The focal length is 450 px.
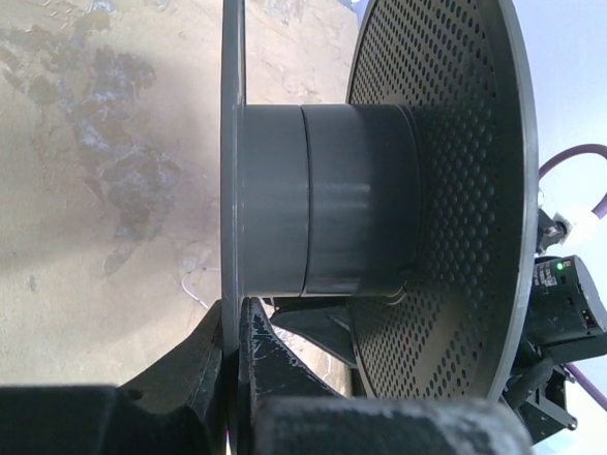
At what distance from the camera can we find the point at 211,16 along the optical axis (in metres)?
0.426

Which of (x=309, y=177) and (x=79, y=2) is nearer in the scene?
(x=309, y=177)

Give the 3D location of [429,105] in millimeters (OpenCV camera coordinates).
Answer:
(38, -37, 138)

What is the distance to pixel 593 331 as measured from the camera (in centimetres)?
31.0

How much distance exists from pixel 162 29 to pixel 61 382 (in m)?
0.288

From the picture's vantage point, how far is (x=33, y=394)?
31 millimetres

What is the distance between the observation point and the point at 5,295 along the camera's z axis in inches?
9.60

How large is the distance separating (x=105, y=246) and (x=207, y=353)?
0.810ft

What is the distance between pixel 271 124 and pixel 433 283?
70 millimetres

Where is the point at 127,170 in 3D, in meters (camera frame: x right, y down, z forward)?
(-0.134, -0.044, 0.328)

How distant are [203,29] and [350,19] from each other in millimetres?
410

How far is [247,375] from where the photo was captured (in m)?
0.082

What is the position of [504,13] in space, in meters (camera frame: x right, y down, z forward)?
(0.046, -0.049, 0.106)

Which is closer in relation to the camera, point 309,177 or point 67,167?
point 309,177

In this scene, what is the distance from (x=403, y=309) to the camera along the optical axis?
0.157 m

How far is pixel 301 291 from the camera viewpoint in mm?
154

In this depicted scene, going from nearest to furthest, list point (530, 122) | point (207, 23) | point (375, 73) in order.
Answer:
point (530, 122) → point (375, 73) → point (207, 23)

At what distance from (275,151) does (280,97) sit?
422mm

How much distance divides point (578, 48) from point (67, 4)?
69.6 centimetres

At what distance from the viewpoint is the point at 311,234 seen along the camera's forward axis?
0.458 ft

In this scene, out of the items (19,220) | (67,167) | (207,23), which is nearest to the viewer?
(19,220)

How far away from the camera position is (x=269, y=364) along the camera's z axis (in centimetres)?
8.7

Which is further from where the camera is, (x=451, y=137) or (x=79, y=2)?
(x=79, y=2)
